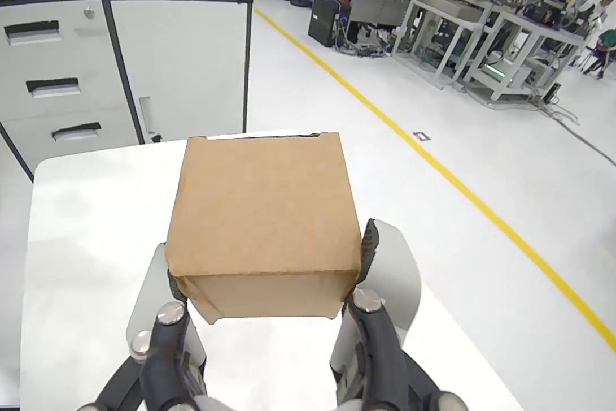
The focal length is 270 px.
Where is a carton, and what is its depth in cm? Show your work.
Position in the image: (263, 221)
Endpoints: (168, 231), (359, 225)
Span in pixels = sqrt((359 - 168)**2 + (231 - 225)**2) = 191 px
True span ~ 7.3 cm
Distance = focal length * true span / span in pixels = 270 * 7.3 / 191 = 10.3 cm
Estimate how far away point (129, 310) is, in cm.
38.0
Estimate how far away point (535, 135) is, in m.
2.61
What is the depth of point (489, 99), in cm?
291.4
